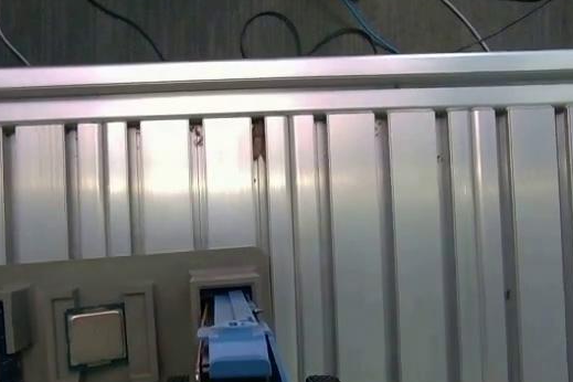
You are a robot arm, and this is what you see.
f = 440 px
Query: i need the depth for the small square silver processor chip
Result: around 25.9 centimetres
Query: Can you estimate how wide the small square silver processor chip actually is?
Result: around 3.2 centimetres
